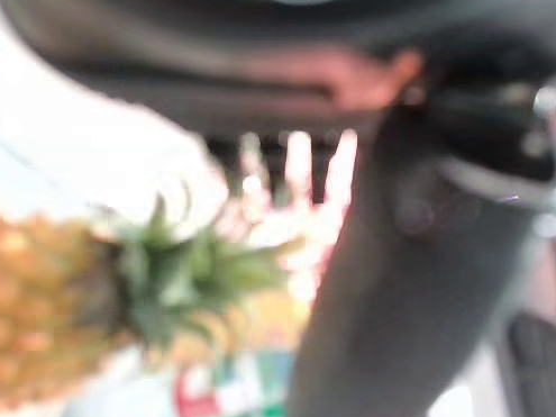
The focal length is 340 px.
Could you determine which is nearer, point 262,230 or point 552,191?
point 552,191

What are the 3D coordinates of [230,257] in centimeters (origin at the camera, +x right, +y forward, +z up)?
(-2.1, 15.5, -2.2)

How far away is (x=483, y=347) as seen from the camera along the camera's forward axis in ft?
0.208

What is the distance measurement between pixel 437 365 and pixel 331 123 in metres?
0.055

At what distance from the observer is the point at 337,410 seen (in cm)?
8.1

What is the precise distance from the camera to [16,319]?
0.114m

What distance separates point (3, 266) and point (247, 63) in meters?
0.112

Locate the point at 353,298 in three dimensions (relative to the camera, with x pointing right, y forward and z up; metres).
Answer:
(0.016, 0.068, -0.019)

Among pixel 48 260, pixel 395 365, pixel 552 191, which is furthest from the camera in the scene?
pixel 48 260

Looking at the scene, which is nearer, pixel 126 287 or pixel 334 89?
pixel 334 89

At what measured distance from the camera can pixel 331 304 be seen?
0.240ft

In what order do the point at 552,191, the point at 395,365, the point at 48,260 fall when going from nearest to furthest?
the point at 552,191 → the point at 395,365 → the point at 48,260

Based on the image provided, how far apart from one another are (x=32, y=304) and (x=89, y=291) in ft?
0.054

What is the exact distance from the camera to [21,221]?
0.126 metres

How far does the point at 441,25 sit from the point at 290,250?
128mm

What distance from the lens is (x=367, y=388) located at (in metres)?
0.075

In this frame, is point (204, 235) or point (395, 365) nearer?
point (395, 365)

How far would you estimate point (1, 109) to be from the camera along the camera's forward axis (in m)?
0.310

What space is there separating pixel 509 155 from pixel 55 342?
14.0 centimetres

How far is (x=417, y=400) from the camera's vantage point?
72 mm

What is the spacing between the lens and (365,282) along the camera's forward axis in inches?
2.57

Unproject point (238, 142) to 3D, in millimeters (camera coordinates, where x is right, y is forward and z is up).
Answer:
(-13, 116, 22)

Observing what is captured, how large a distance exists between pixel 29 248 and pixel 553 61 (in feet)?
0.481
